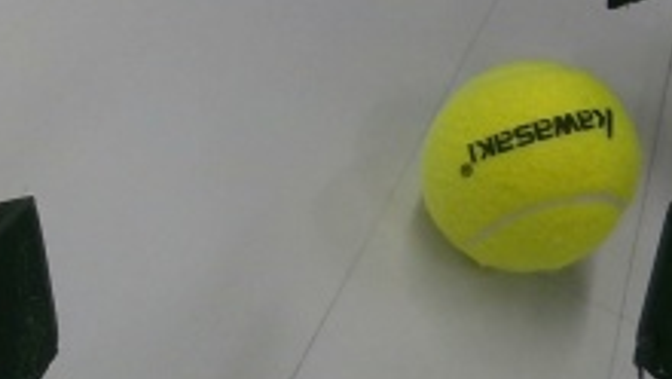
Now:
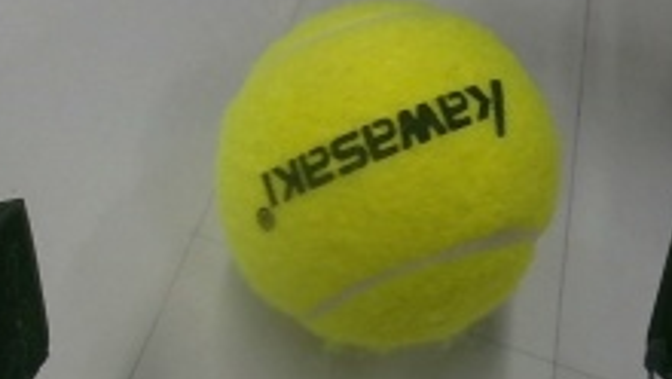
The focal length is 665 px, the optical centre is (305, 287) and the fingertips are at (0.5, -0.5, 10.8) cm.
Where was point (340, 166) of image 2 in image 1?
[518, 142]
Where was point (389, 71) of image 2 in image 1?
[550, 95]
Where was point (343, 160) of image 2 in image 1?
[520, 138]
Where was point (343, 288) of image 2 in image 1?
[508, 214]
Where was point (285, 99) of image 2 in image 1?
[487, 105]
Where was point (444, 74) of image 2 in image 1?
[580, 100]
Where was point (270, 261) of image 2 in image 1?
[462, 197]
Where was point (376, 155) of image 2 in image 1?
[539, 138]
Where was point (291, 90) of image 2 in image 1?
[491, 100]
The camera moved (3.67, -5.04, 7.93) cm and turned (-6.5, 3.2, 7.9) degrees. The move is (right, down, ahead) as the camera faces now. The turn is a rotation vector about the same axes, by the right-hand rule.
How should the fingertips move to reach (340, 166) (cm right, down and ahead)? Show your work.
In image 1: (518, 142)
Lens distortion: small
With the camera's turn undone = (518, 142) rotated by (6.5, -3.2, -7.9) degrees = (457, 37)
Parallax in y = 37 - 166 = -129 px
Pixels from centre = 37 - 287 = -250 px
Depth = (focal length * move down - pixels from centre * move ahead) / parallax = (665 * (-5.04) - (-250) * 7.93) / (-129) = (-3351.6 - (-1982.5)) / (-129) = -1369.1 / (-129) = 10.6 cm
Right of the camera = (x - centre x) * depth / focal length = (340 - 305) * 10.6 / 665 = 0.6 cm
Down from the camera = (y - centre y) * depth / focal length = (166 - 287) * 10.6 / 665 = -1.9 cm
Offset = (right, down, depth) - fingertips = (0.6, -1.9, 10.6) - (0.5, -0.5, 10.8) = (0.1, -1.4, -0.2) cm
Between the fingers? maybe
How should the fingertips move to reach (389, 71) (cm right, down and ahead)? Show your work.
In image 1: (550, 95)
Lens distortion: small
With the camera's turn undone = (550, 95) rotated by (6.5, -3.2, -7.9) degrees = (484, -16)
Parallax in x = 484 - 389 = 95 px
Pixels from centre = 484 - 305 = 179 px
Depth = (focal length * move right - pixels from centre * move ahead) / parallax = (665 * 3.67 - 179 * 7.93) / 95 = (2440.55 - 1419.47) / 95 = 1021.08 / 95 = 10.7 cm
Right of the camera = (x - centre x) * depth / focal length = (389 - 305) * 10.7 / 665 = 1.4 cm
Down from the camera = (y - centre y) * depth / focal length = (71 - 287) * 10.7 / 665 = -3.5 cm
Offset = (right, down, depth) - fingertips = (1.4, -3.5, 10.7) - (0.5, -0.5, 10.8) = (0.9, -3.0, -0.1) cm
Between the fingers? no
